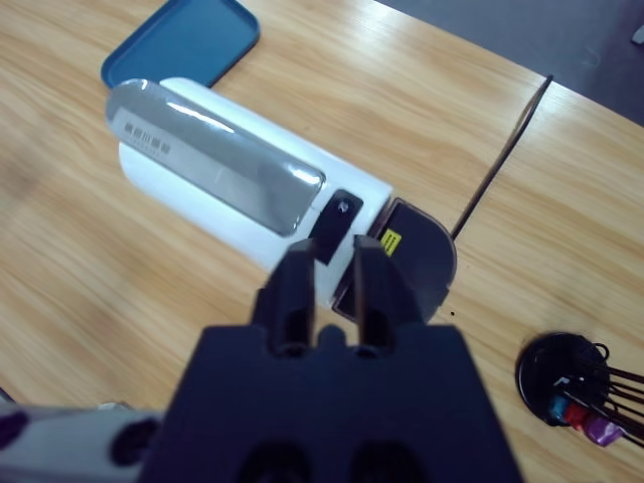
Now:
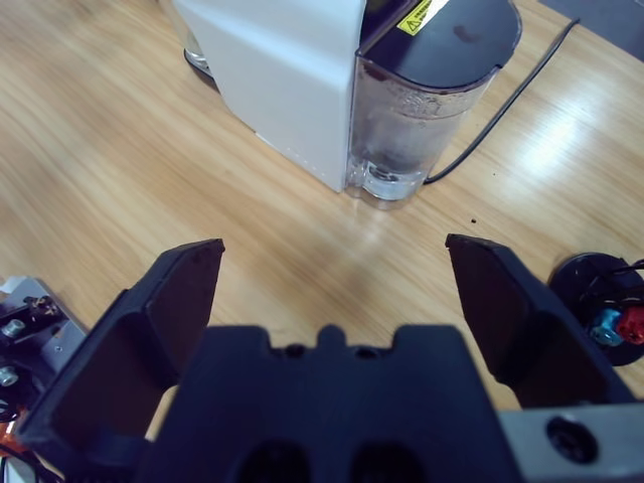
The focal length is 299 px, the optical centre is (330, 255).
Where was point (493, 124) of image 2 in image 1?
[465, 219]
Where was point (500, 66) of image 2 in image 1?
[439, 305]
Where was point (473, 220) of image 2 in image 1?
[452, 313]
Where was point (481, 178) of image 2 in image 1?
[457, 273]
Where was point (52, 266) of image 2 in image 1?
[130, 391]
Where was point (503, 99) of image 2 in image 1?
[474, 188]
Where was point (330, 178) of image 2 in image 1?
hidden
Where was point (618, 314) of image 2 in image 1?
[565, 402]
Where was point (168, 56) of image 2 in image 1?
hidden
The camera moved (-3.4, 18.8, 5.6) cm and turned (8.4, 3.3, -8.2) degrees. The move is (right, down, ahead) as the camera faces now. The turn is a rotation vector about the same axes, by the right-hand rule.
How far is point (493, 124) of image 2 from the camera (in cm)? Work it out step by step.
Same point in image 1: (465, 219)
Lens distortion: small
With the camera's turn undone = (465, 219) rotated by (-8.4, -3.3, 8.2) degrees = (445, 281)
Parallax in y = 281 - 124 = 157 px
Pixels from centre = 281 - 255 = 26 px
Depth = (focal length · move down - pixels from centre · move ahead) / parallax = (299 · 18.8 - 26 · 5.6) / 157 = (5621.2 - 145.6) / 157 = 5475.6 / 157 = 34.9 cm
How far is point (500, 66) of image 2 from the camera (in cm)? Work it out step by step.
Same point in image 1: (439, 305)
Lens distortion: small
With the camera's turn undone = (439, 305) rotated by (-8.4, -3.3, 8.2) degrees = (412, 364)
Parallax in y = 364 - 66 = 298 px
Pixels from centre = 364 - 255 = 109 px
Depth = (focal length · move down - pixels from centre · move ahead) / parallax = (299 · 18.8 - 109 · 5.6) / 298 = (5621.2 - 610.4) / 298 = 5010.8 / 298 = 16.8 cm
